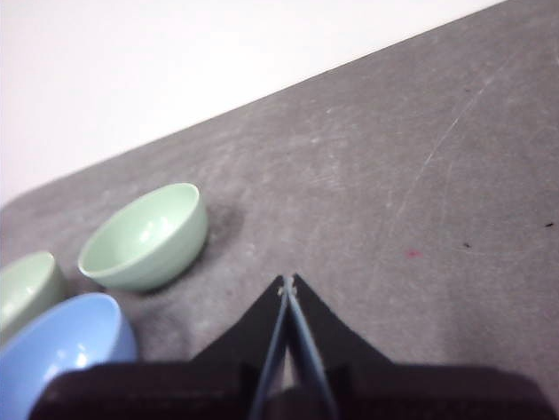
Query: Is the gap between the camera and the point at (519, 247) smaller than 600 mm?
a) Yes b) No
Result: a
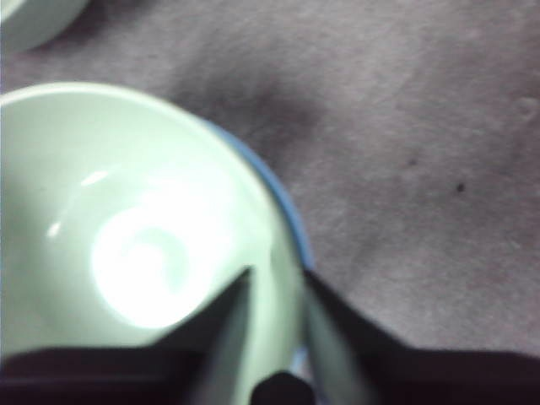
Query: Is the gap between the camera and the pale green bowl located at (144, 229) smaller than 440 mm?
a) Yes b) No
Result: a
